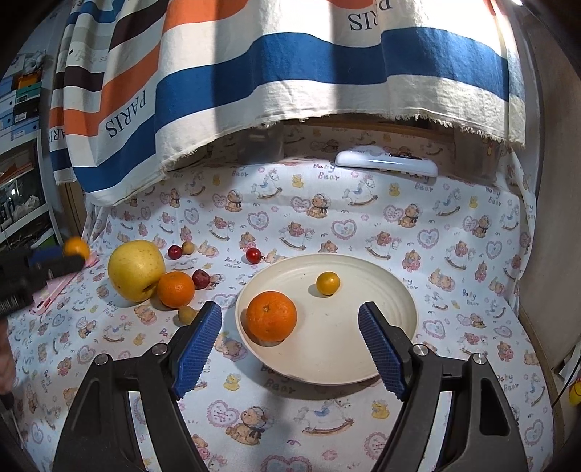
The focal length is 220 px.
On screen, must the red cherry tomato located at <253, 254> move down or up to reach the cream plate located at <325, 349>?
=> down
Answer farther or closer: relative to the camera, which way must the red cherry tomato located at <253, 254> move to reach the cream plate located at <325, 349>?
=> closer
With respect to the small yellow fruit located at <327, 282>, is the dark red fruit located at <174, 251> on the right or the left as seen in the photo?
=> left
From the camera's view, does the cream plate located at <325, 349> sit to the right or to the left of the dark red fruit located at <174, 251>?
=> right
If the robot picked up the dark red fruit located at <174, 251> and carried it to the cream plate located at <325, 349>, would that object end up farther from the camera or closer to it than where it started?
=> closer
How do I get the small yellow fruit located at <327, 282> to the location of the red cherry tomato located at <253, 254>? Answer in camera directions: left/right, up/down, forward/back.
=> 10.2 cm to the left, 3.0 cm up, 8.2 cm forward
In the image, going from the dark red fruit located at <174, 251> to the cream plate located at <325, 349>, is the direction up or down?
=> down
